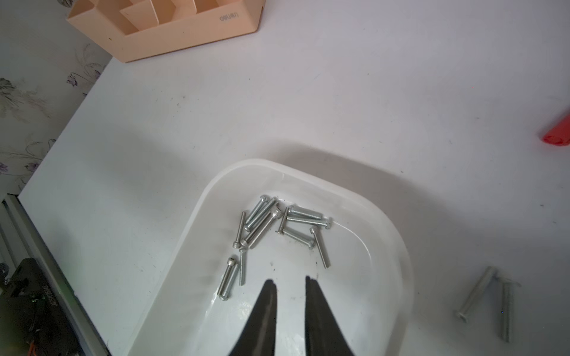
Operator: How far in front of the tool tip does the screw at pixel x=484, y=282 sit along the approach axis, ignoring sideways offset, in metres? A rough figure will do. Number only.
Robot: 0.04
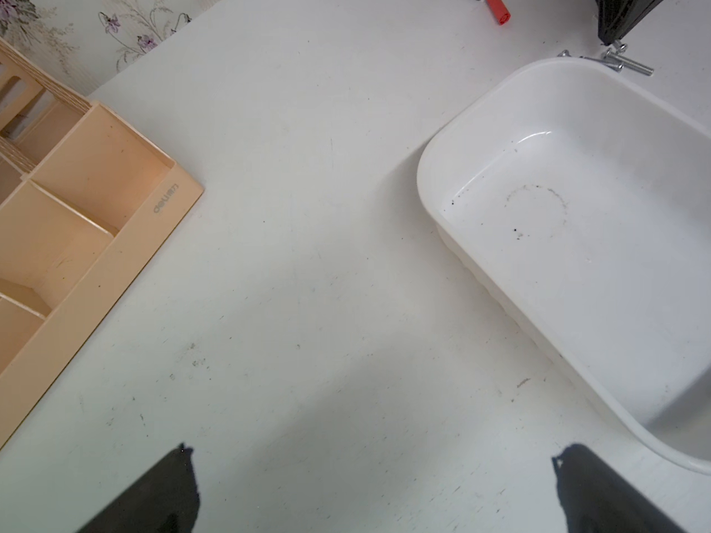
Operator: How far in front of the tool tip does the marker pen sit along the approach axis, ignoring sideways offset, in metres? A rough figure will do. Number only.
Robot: 0.38
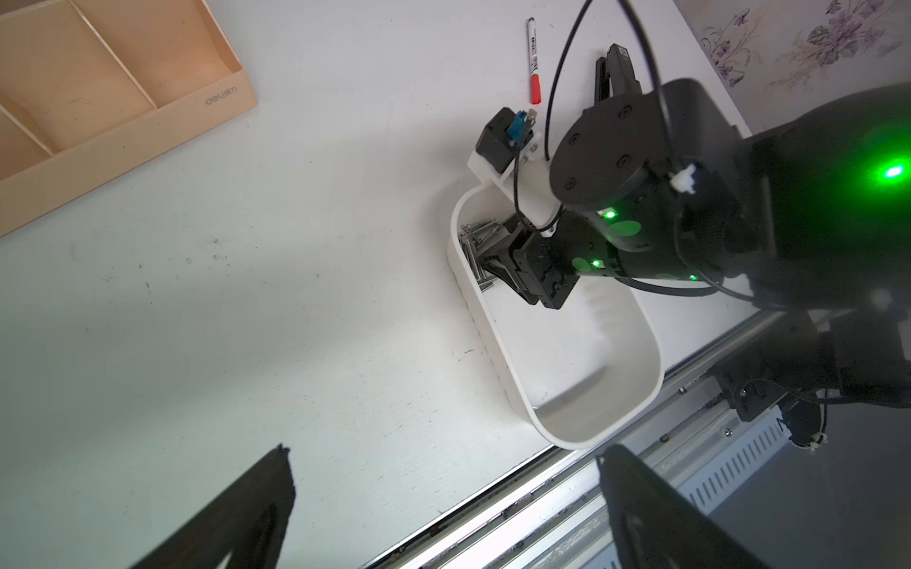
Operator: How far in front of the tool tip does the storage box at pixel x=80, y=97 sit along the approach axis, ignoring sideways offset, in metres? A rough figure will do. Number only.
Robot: 0.25
